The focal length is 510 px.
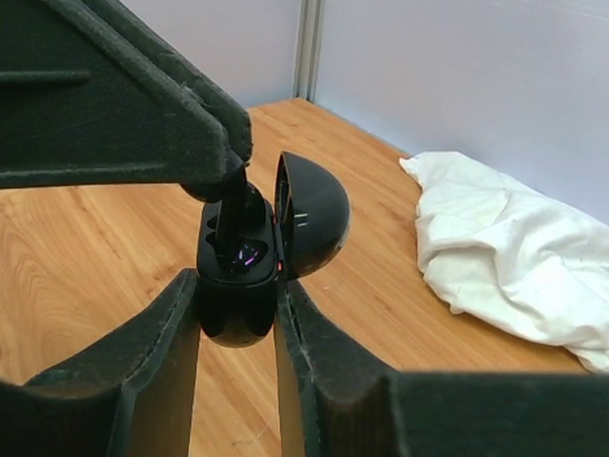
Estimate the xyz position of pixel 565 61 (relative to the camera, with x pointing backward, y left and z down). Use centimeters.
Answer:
(-59.3, -29.5, -18.9)

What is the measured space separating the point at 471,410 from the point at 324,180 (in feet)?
0.32

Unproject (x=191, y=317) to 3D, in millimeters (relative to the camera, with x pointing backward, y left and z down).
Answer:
(-116, 26, 21)

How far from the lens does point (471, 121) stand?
28.00 inches

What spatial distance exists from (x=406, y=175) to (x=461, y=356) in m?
0.33

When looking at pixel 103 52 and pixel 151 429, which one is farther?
pixel 103 52

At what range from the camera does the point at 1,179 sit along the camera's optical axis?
10.6cm

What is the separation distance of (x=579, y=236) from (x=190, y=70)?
1.627ft

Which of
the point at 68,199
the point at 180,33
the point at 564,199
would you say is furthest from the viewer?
the point at 180,33

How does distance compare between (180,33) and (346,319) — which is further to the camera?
(180,33)

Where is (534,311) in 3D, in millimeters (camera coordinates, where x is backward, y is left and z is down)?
(-466, -202, 73)

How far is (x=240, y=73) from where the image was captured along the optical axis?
2.811ft

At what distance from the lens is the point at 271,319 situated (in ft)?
0.40

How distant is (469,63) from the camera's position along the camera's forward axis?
2.256ft

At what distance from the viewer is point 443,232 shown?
520 mm

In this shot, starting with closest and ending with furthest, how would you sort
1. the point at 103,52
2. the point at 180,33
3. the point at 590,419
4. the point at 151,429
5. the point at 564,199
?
the point at 590,419 → the point at 151,429 → the point at 103,52 → the point at 564,199 → the point at 180,33

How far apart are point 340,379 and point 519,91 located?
65.7 centimetres

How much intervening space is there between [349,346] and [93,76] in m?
0.08

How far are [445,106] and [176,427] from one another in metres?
0.71

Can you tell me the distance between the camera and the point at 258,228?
0.416ft

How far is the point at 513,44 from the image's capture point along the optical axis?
24.94 inches

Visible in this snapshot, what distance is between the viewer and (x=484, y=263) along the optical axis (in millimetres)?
494

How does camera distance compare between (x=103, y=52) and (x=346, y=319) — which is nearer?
(x=103, y=52)
